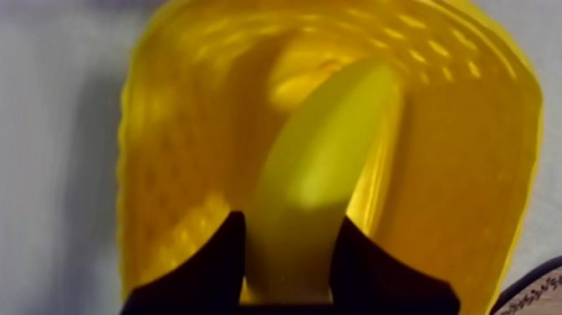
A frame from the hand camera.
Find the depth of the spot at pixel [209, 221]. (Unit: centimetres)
19.6
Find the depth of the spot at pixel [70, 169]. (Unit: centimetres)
23.4
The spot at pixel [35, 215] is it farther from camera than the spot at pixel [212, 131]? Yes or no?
yes
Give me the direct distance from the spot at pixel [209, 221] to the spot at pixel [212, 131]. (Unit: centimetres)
5.6
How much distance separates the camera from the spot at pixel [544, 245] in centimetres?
25.1
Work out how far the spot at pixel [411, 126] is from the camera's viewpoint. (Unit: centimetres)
21.9
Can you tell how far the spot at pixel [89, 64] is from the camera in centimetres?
22.1
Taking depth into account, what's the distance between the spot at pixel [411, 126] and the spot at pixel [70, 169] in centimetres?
27.6
